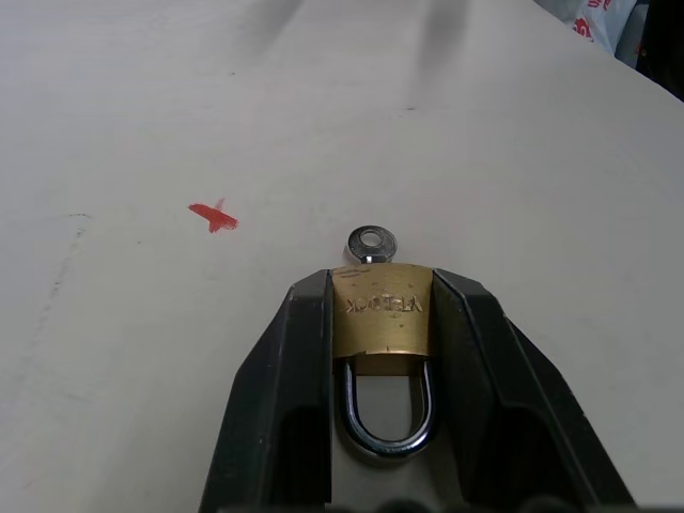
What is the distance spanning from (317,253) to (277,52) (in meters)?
0.107

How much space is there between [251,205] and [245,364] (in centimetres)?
5.2

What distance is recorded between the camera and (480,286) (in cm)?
8.9

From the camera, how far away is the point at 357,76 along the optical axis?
15.6cm

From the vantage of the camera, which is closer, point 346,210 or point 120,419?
point 120,419

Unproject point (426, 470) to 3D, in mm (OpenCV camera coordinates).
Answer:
(16, 39, 77)

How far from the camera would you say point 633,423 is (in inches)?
3.12

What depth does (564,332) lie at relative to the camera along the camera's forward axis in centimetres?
8.7

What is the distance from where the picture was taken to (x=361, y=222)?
0.108 meters

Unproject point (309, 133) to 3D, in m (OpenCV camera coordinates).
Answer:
(-0.011, -0.041, 0.136)

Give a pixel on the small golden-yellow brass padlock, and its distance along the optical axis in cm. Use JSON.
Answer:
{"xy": [379, 320], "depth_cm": 9.3}

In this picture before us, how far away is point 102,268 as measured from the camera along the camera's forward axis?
0.344 feet

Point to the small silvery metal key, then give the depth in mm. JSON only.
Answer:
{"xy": [370, 243], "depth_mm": 102}

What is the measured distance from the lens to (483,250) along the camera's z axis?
9.8 cm

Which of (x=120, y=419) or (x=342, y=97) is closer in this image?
(x=120, y=419)

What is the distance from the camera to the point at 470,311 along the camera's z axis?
0.077 metres

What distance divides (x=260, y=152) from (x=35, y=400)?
8.5 centimetres

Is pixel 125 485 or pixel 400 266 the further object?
pixel 400 266

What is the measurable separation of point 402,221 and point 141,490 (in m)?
0.079
